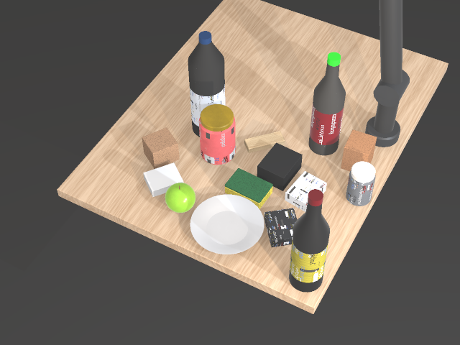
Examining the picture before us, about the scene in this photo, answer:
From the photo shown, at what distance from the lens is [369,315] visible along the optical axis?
2.735 metres

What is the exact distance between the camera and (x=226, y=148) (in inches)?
76.90

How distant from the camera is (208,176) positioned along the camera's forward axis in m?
1.975

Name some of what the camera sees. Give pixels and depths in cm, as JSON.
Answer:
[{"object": "bottle", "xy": [309, 246], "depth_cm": 162.2}]

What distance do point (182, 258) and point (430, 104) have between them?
1286mm

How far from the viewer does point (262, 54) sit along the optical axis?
89.05 inches

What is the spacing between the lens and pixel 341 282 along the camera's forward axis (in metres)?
2.819

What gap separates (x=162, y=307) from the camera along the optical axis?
9.062 ft

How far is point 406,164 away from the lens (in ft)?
10.391

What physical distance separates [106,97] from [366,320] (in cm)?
148.2

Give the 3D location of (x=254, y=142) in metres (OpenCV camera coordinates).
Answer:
(0.063, -0.076, 2.022)

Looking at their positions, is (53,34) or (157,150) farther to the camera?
(53,34)

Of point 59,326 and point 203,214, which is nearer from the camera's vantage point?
point 203,214

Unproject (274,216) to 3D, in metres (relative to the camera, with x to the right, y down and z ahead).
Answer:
(0.104, 0.104, 1.859)

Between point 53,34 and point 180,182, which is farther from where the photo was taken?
point 53,34

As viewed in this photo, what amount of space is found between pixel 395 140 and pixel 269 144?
321 millimetres

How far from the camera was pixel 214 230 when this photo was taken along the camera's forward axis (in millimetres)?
1864

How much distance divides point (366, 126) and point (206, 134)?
42.5 cm
